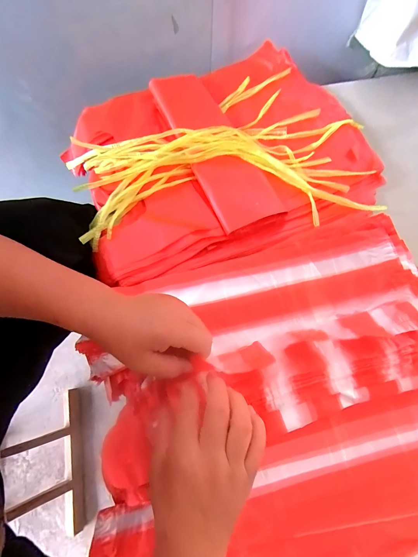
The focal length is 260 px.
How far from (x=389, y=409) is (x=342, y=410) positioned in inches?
2.27

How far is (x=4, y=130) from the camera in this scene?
31.41 inches

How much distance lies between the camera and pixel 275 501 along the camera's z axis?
0.28 meters

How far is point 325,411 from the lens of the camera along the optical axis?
11.96 inches

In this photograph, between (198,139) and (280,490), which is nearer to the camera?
(280,490)

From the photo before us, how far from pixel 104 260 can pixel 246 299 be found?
0.22 m

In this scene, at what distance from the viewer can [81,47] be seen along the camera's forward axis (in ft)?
2.00

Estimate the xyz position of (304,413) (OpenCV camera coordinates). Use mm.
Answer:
(109, 155, 296)

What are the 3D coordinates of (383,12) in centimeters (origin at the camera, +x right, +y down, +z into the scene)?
(36.1, -55.1, 53.4)

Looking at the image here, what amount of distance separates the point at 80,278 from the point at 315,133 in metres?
0.47

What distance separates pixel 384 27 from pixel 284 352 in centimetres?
70.9

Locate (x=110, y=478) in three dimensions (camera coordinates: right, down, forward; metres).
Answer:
(-0.107, 0.219, 0.282)

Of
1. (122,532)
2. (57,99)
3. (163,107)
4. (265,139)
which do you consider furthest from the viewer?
(57,99)

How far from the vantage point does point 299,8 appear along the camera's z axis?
1.747 feet

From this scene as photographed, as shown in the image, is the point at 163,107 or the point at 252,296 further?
the point at 163,107

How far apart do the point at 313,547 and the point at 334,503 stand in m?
0.05

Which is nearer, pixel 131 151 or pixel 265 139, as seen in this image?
pixel 131 151

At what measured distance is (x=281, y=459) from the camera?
302 millimetres

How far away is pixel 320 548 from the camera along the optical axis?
0.27 metres

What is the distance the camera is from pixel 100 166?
45.9cm

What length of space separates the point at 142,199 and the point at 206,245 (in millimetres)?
139

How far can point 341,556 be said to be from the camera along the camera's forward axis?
0.895 ft

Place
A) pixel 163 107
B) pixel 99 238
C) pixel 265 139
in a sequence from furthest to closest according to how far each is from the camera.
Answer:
pixel 163 107 > pixel 265 139 > pixel 99 238
